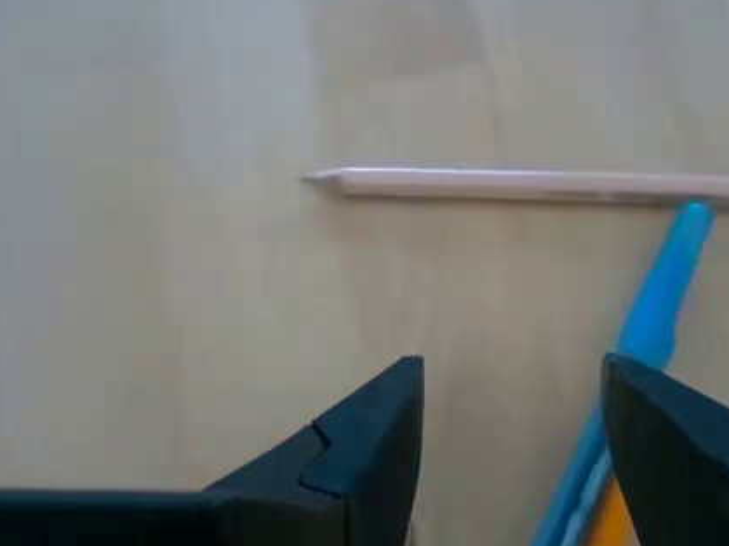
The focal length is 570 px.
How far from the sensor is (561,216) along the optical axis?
0.467 feet

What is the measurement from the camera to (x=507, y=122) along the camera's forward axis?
0.150 m

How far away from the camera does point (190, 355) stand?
15.1 centimetres

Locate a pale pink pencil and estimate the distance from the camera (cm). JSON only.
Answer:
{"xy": [646, 185], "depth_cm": 14.0}

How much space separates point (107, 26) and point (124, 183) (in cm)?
4.9

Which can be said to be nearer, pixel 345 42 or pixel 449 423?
pixel 449 423

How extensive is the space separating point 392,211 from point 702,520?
0.342ft

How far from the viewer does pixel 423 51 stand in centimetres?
15.7

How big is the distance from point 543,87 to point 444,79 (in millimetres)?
27

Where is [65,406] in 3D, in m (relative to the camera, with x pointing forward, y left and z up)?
(0.154, 0.075, -0.034)

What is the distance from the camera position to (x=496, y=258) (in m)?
0.143

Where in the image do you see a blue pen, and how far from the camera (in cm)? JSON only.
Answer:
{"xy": [658, 312], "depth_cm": 12.6}

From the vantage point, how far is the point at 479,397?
137 mm

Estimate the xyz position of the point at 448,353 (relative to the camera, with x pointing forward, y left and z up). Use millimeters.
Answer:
(140, -21, -20)

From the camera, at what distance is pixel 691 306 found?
0.132m

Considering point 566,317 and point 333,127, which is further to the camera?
point 333,127

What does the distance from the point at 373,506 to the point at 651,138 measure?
0.124 m

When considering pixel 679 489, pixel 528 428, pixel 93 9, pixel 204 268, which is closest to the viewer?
pixel 679 489

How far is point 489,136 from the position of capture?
15.0 centimetres
